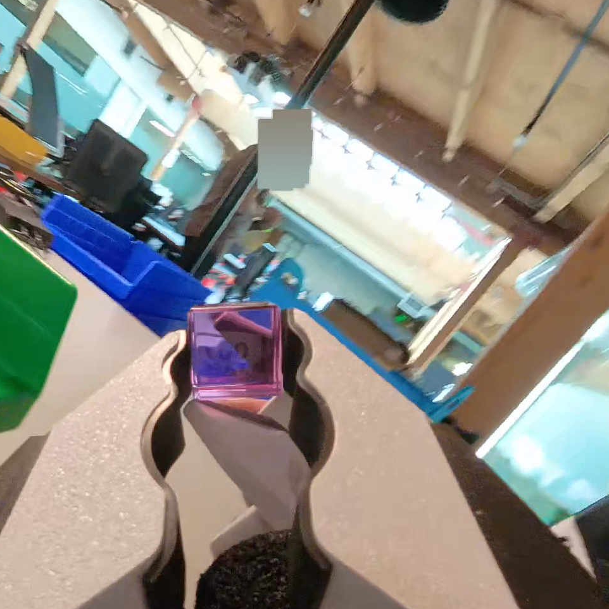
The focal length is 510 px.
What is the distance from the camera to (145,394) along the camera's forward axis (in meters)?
0.10

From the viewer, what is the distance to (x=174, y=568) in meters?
0.22

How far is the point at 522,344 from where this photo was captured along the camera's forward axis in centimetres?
165.7

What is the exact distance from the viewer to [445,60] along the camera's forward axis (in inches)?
196.32

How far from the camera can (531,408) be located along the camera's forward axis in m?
5.23

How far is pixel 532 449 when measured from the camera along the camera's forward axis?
186.10 inches

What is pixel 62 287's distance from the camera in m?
0.23

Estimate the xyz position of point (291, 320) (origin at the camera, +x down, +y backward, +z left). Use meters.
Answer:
(0.005, -0.131, 0.004)

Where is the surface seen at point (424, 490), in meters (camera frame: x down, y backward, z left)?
(0.030, -0.080, -0.018)

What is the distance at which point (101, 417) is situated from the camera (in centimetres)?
9.1

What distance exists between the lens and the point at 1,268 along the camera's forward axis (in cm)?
23.9

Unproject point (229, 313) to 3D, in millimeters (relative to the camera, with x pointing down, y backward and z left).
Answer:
(4, -136, 21)
